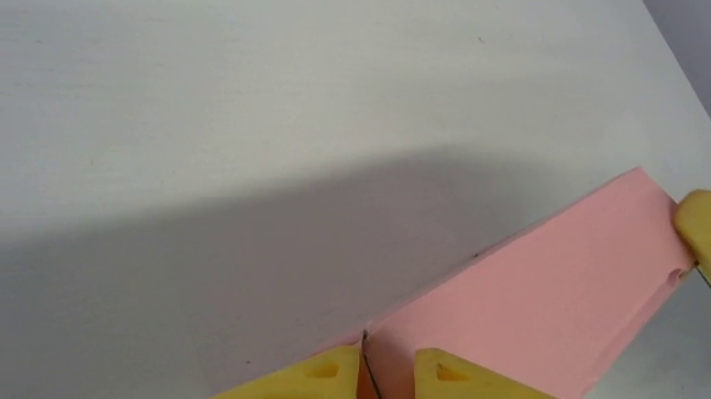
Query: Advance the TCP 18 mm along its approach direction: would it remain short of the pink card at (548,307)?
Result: yep
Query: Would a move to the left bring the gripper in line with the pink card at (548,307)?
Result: nope
